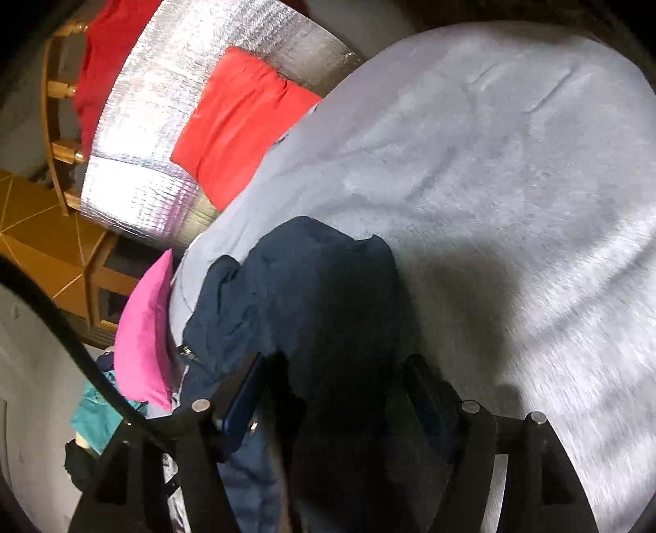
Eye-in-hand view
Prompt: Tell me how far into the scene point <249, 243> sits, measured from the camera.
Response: 34.3 cm

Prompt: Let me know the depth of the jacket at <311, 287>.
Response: 13.0 cm

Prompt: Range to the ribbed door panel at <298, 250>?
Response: no ribbed door panel visible

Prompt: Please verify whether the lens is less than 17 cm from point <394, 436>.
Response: yep

